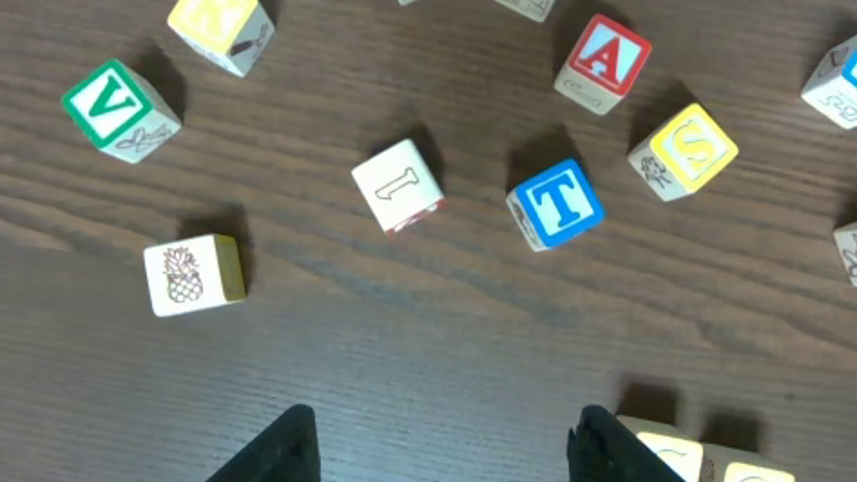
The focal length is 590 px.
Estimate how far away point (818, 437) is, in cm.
27.9
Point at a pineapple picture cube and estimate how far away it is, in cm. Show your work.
Position in the image: (192, 274)
Endpoints: (186, 240), (201, 309)
Size in pixels = √((201 − 186)² + (309 − 240)²) = 71 px
Physical size ≈ 3.0 cm
Distance from the camera = focal length × physical size / size in pixels = 590 × 3.0 / 71 = 24.9 cm
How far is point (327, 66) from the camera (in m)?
0.287
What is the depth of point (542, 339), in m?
0.279
